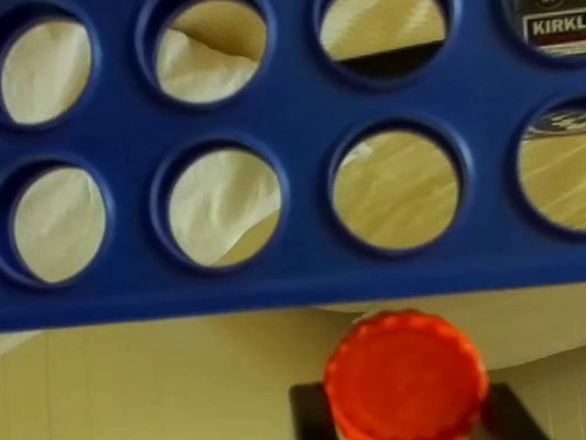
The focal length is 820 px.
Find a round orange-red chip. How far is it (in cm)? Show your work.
Location: (405, 374)
Edges: (324, 385), (487, 385)
Size in the image = 487 - 324 = 163 px
Actual size: about 3.1 cm
Depth = focal length * actual size / size in the image = 820 * 3.1 / 163 = 15.6 cm
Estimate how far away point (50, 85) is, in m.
0.464
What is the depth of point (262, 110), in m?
0.159
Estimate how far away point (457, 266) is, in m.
0.155
